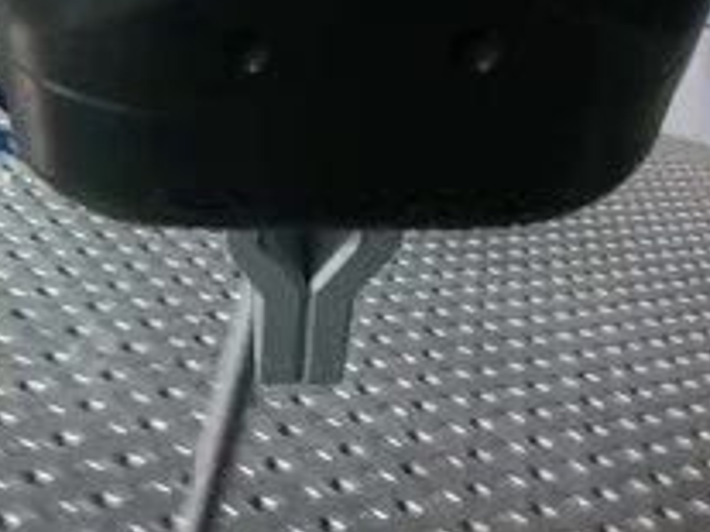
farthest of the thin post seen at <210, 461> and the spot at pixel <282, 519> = spot at pixel <282, 519>
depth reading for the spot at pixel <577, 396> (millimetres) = 398
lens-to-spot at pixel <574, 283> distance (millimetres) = 500
